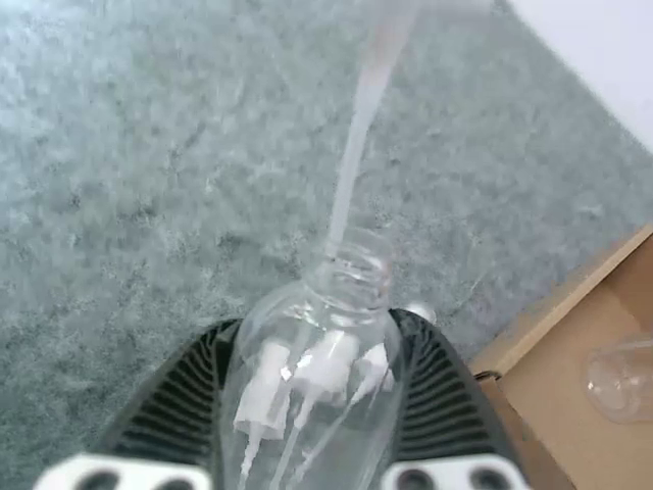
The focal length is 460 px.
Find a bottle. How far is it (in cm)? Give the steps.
Pixel: (313, 388)
Edges: (232, 358), (403, 358)
Size in pixels = 403 - 232 = 171 px
Physical size ≈ 4.3 cm
Distance from the camera = focal length × physical size / size in pixels = 460 × 4.3 / 171 = 11.6 cm
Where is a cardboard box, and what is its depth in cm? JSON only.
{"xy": [602, 306], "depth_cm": 28.4}
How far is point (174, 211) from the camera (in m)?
0.228
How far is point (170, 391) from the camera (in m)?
0.091
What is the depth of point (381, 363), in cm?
11.7
